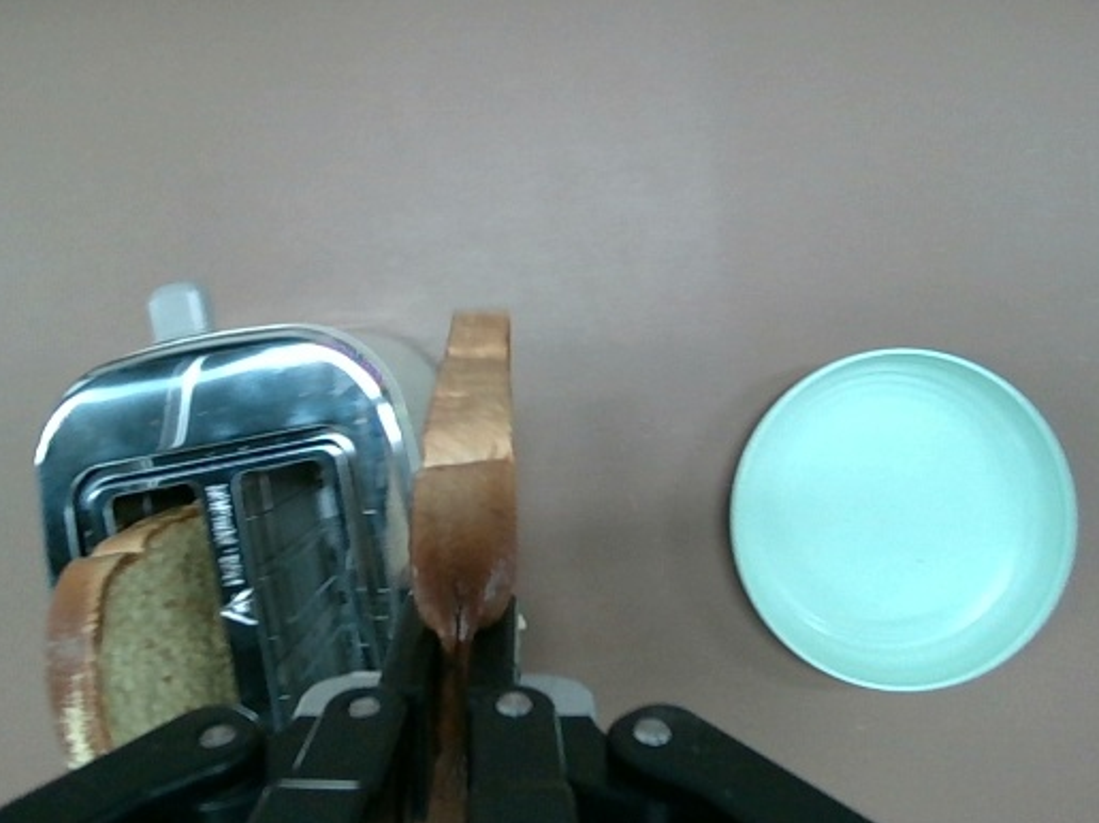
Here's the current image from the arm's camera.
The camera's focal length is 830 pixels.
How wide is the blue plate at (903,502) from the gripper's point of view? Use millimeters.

My estimate is 201 mm.

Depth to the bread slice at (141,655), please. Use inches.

Depth: 11.8 in.

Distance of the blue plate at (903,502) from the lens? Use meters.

Looks like 0.492 m.

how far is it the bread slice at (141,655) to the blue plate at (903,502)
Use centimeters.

It comes to 41.7 cm.

